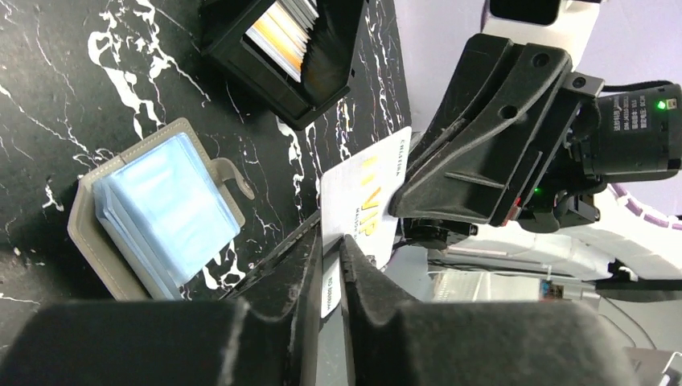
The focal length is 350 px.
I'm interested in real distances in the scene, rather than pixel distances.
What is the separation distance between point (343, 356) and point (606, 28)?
617mm

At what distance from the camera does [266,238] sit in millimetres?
349

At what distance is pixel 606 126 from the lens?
0.23 meters

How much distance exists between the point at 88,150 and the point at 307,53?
22.7 centimetres

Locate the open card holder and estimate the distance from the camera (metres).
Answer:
[80,219], 0.203 metres

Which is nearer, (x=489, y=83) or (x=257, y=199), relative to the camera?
(x=489, y=83)

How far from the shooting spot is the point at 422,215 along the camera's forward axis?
178 mm

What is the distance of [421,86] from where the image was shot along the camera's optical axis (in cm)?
67.7

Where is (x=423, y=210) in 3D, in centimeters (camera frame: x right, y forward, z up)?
(4.5, 17.7, -0.7)

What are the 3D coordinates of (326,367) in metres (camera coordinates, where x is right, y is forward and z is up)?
(-0.010, 0.443, -0.219)

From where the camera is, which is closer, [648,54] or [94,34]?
[94,34]

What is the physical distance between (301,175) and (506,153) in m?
0.24

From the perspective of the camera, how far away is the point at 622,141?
22.5 cm

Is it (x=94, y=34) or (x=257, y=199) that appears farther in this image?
(x=257, y=199)

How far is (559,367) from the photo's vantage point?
1.17 inches

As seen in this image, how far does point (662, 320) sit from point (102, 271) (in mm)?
970

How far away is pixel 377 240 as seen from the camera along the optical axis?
0.17m

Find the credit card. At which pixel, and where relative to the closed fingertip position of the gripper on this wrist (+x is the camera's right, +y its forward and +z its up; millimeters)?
(362,189), offset (13, -10, 21)

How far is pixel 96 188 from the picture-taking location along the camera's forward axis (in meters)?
0.21
